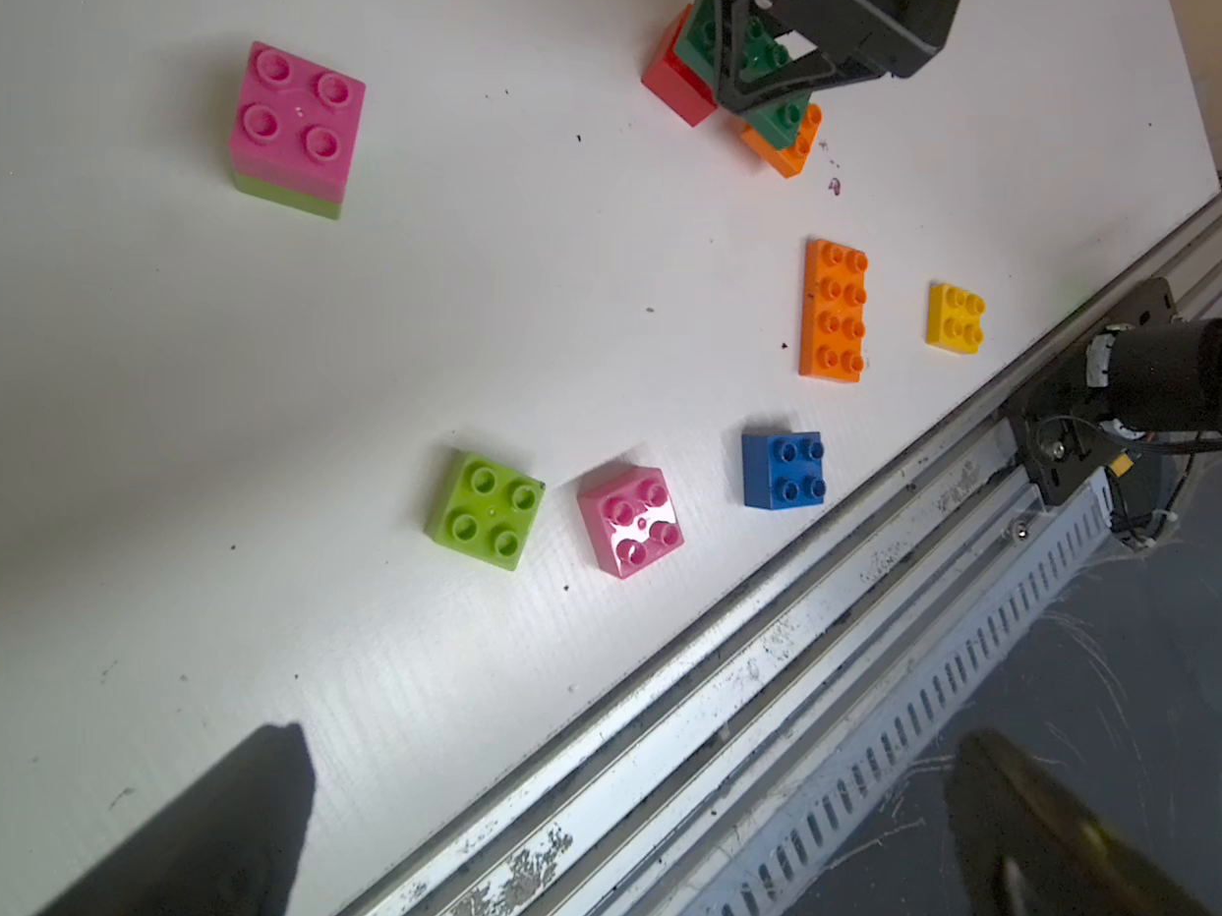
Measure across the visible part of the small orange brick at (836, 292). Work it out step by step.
Real span ≈ 6.3 cm
Opposite edges: (831, 379), (839, 245)
Span in pixels = √((839 − 831)² + (379 − 245)²) = 134 px
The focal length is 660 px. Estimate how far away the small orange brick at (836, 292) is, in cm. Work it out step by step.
Depth = focal length × real span ÷ span in pixels = 660 × 6.3 ÷ 134 = 31.0 cm
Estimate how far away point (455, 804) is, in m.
0.239
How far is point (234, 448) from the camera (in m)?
0.213
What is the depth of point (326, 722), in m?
0.222
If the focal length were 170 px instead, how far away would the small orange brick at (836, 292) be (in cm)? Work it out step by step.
Depth = focal length × real span ÷ span in pixels = 170 × 6.3 ÷ 134 = 8.0 cm
